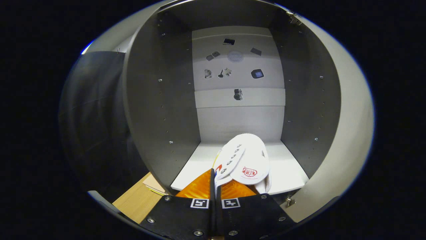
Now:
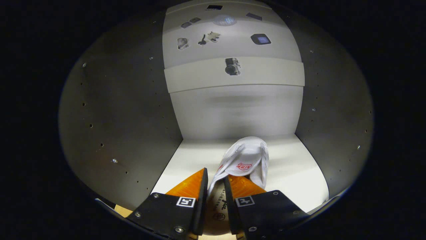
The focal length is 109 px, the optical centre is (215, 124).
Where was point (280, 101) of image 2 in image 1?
[268, 117]
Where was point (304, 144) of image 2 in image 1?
[286, 146]
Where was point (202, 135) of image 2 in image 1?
[214, 139]
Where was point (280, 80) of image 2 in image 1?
[268, 103]
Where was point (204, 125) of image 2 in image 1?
[217, 131]
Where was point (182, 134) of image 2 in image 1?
[201, 137]
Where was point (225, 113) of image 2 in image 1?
[232, 124]
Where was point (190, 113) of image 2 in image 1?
[208, 122]
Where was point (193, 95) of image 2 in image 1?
[212, 111]
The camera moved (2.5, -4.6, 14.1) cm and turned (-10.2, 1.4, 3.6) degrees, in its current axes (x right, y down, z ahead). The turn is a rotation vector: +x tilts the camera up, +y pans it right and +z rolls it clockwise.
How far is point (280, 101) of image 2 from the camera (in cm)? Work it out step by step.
Same point in image 1: (268, 117)
Lens distortion: too large to triangulate
Depth ≈ 23.1 cm
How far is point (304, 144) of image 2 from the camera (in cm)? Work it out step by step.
Same point in image 1: (286, 146)
Lens distortion: too large to triangulate
Depth ≈ 22.0 cm
